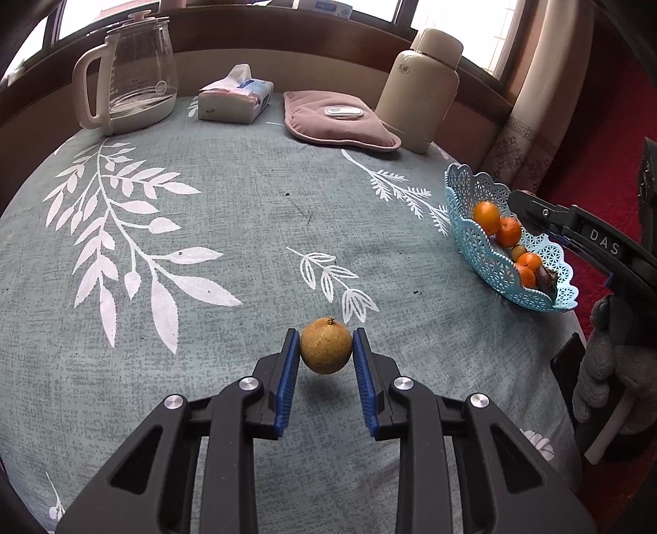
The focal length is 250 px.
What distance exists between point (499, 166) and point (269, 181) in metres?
0.941

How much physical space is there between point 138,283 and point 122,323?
1.23 inches

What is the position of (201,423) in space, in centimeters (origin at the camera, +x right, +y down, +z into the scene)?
(-3.8, 4.7, 6.1)

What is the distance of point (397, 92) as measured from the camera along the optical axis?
341 millimetres

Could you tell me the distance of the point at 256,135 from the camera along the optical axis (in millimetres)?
284

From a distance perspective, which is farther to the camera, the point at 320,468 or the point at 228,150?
the point at 228,150

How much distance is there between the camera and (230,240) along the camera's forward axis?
177mm

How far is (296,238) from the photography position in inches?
7.69

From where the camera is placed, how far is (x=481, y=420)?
0.175 feet

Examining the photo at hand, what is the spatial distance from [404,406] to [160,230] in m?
0.196

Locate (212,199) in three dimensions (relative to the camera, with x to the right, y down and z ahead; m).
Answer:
(-0.100, -0.063, 0.201)

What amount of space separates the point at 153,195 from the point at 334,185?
0.599ft

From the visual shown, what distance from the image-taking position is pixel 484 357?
0.539ft

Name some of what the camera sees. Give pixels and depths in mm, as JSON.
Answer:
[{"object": "small yellow-brown fruit", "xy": [325, 347], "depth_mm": 106}]

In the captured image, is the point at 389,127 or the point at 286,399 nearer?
the point at 286,399

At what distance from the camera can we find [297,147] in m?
0.285

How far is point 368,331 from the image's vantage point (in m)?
0.160

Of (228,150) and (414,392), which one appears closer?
(414,392)
